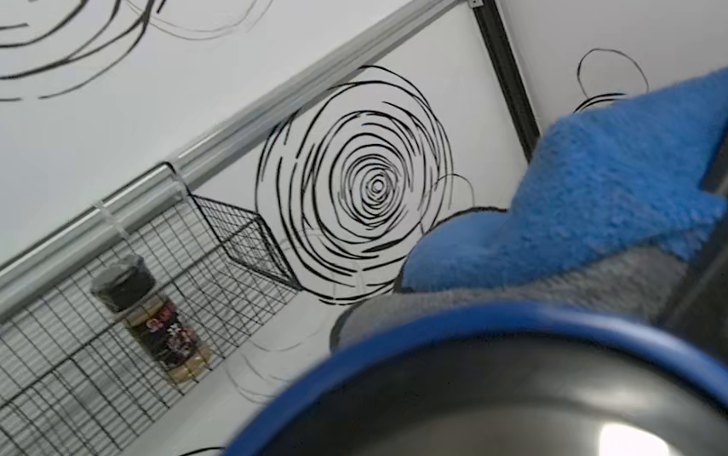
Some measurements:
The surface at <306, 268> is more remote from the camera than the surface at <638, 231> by 70.9 centimeters.
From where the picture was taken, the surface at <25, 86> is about 61.6 centimeters away.
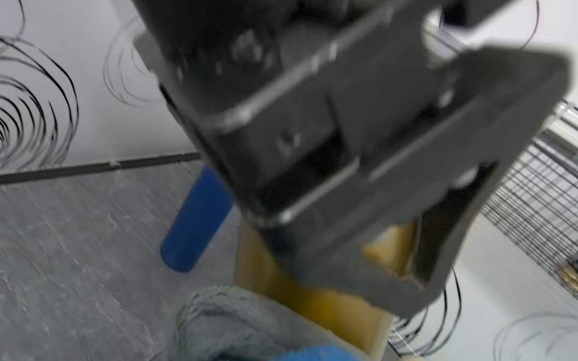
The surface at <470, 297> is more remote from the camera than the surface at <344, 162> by 62.8 centimeters.
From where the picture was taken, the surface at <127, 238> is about 52.7 centimeters away.
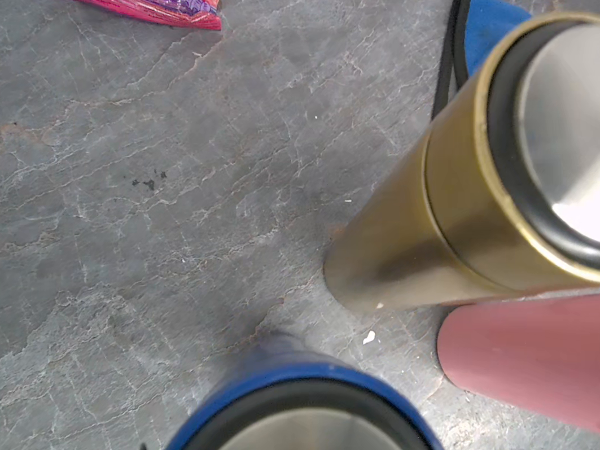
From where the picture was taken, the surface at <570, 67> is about 8.5 centimeters away.
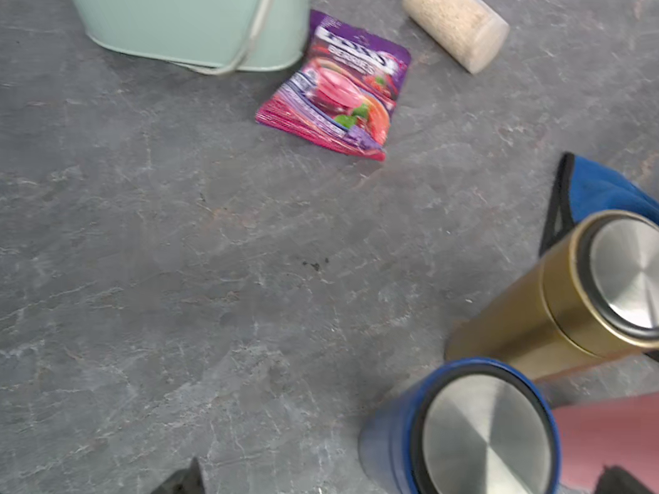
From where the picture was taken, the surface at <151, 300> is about 40.2 centimeters away.
